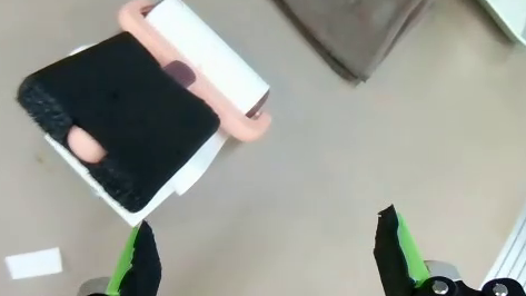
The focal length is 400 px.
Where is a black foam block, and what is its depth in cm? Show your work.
Position in the image: (110, 89)
Opposite edges: (63, 59), (178, 168)
Span in the image = √((178 - 63)² + (168 - 59)²) = 158 px
Physical span ≈ 7.8 cm
Depth = focal length × physical span / span in the image = 400 × 7.8 / 158 = 19.7 cm
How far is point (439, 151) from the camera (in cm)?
37.9
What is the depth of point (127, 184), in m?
0.167
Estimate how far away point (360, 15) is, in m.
0.370
